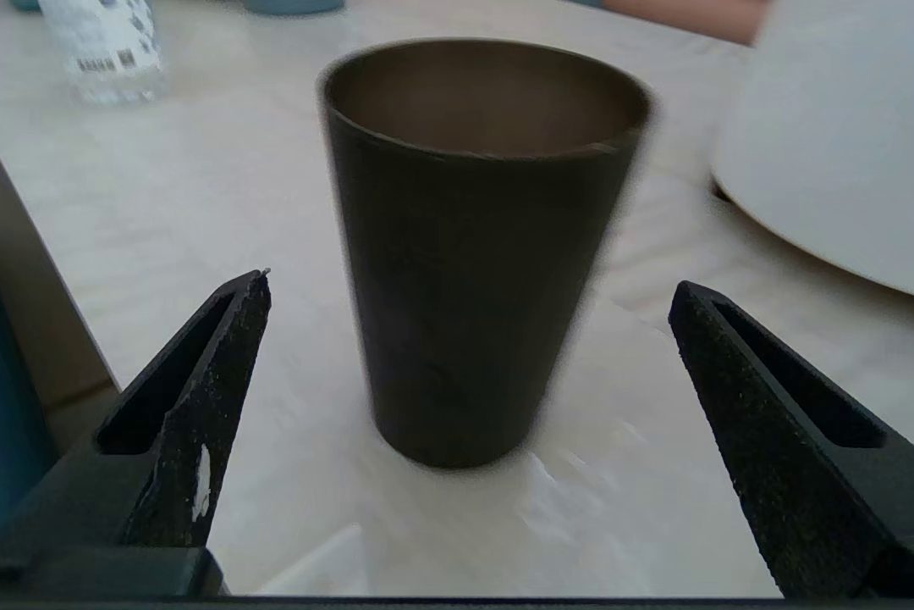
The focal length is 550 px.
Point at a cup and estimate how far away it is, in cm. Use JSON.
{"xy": [470, 254], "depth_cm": 13.1}
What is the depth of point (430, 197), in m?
0.123
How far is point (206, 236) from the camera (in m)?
0.311
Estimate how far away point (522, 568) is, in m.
0.165
